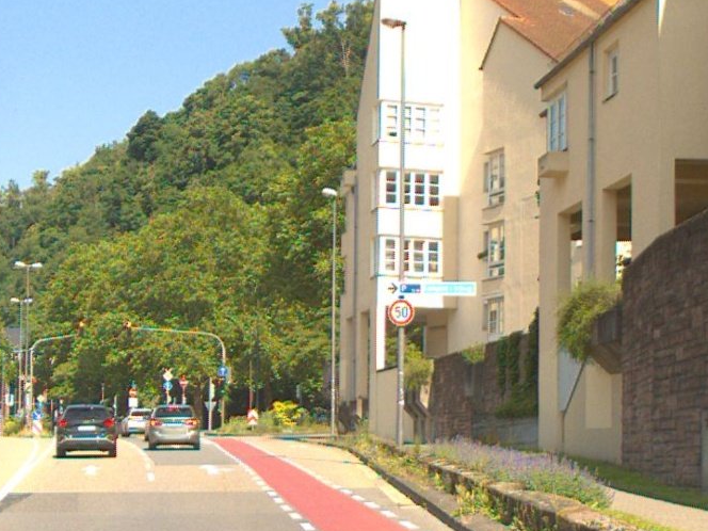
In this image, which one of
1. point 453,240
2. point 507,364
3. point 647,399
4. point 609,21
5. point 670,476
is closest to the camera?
point 670,476

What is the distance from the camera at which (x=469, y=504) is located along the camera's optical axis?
814 inches

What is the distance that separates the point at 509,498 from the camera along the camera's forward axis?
64.9ft

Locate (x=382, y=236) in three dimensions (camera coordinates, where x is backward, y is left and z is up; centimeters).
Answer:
(-7237, -112, 116)

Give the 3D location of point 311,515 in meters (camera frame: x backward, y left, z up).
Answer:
(-22.46, 0.54, -3.11)

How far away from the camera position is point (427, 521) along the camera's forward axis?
2089cm

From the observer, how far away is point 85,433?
4882cm

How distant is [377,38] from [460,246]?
902 cm

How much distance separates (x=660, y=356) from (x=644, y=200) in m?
9.34

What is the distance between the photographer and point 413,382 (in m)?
61.9

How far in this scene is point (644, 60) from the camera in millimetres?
37501

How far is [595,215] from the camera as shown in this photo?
40910 mm

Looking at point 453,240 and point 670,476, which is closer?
point 670,476

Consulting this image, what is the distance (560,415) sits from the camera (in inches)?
1722

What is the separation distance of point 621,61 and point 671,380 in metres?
13.3

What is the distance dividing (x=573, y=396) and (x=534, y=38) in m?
30.2

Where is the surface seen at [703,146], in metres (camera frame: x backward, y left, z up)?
(-36.55, -7.10, 2.29)

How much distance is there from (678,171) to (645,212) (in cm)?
215

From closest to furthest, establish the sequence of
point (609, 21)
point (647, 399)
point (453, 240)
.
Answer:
point (647, 399)
point (609, 21)
point (453, 240)

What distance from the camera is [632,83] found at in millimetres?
38259

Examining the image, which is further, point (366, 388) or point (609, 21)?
point (366, 388)

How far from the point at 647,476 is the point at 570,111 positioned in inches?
653

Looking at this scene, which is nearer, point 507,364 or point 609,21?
point 609,21
